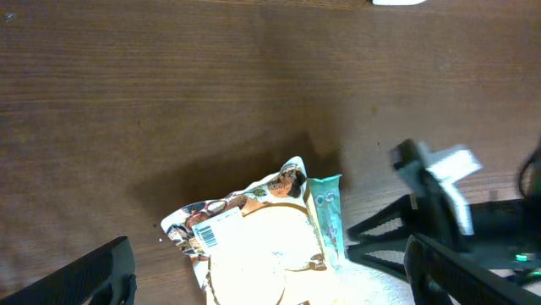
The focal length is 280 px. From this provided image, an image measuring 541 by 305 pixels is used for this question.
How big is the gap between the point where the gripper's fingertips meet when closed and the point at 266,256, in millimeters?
211

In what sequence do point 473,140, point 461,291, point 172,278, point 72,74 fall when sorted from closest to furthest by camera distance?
1. point 461,291
2. point 72,74
3. point 172,278
4. point 473,140

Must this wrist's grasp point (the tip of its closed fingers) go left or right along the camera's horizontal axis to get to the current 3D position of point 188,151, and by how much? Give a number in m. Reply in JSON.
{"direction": "left", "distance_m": 0.087}

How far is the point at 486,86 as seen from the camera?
421 millimetres

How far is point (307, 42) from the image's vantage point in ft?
1.07

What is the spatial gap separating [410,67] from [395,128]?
0.09m

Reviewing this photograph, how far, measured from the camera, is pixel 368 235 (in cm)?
29.7

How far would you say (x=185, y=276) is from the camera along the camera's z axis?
299 mm

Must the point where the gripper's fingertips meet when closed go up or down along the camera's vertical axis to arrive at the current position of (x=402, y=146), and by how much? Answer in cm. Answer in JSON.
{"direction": "up", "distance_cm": 4.1}

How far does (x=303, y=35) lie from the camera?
0.32 meters

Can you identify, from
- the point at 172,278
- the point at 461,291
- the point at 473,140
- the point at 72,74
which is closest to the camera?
the point at 461,291

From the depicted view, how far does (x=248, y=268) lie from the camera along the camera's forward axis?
11.43 inches

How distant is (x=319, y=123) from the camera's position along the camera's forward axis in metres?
0.34

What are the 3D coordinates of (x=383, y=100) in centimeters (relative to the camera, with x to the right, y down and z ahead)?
(15.0, -7.2, 36.4)

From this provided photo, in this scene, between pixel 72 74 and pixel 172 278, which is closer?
pixel 72 74

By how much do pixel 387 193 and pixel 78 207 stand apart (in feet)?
1.20

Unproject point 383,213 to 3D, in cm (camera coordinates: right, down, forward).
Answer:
(11.9, 6.2, 28.8)

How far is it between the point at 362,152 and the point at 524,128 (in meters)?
0.32

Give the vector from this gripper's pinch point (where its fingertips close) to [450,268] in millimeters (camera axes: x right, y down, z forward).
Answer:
(49, -3, -22)

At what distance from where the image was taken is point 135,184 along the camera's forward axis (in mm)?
279

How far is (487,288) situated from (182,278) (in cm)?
29.6

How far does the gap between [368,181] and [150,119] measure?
0.906 ft

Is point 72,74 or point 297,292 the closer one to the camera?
point 72,74

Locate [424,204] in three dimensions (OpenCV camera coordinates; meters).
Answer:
(0.137, 0.044, 0.242)

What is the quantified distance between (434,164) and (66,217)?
0.34m

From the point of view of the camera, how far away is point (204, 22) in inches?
11.42

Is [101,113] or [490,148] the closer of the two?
[101,113]
